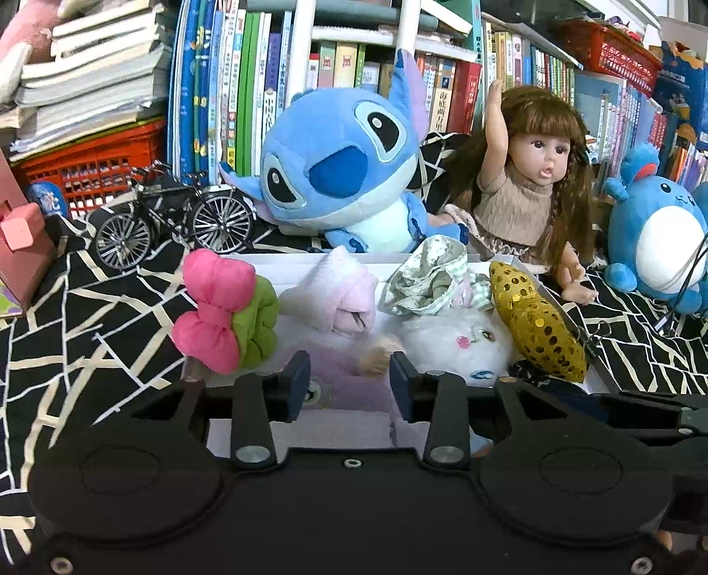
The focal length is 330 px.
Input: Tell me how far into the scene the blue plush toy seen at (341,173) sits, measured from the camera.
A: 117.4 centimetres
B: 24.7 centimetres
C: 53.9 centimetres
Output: B
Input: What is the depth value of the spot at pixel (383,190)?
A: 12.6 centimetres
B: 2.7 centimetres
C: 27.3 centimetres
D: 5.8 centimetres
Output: C
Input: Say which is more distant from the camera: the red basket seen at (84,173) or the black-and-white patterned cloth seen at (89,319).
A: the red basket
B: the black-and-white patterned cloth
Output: A
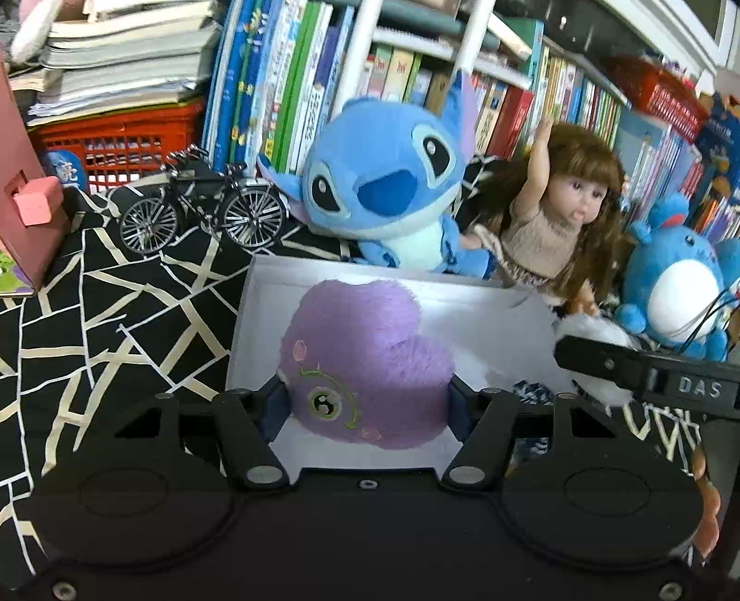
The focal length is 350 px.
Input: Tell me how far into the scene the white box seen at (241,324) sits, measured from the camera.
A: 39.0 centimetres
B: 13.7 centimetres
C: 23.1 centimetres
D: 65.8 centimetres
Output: C
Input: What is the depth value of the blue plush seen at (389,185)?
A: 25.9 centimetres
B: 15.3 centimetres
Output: A
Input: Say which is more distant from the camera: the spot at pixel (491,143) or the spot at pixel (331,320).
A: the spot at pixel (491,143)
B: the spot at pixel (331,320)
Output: A
